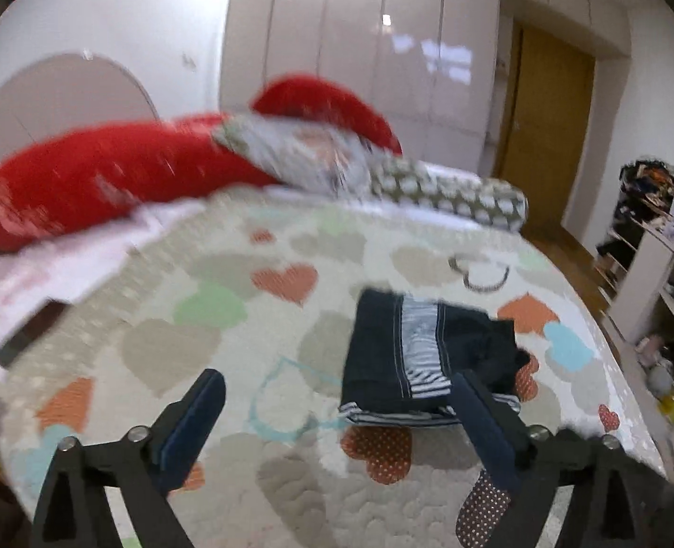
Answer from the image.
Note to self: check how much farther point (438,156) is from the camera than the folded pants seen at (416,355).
66.9 inches
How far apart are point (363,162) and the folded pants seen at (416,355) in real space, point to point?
27.6 inches
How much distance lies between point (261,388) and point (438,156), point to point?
83.5 inches
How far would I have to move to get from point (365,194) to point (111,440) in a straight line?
28.7 inches
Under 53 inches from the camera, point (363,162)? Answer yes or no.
Yes
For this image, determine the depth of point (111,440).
6.4 inches
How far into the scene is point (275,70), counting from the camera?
71.7 inches
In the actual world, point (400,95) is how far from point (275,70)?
38.6 inches
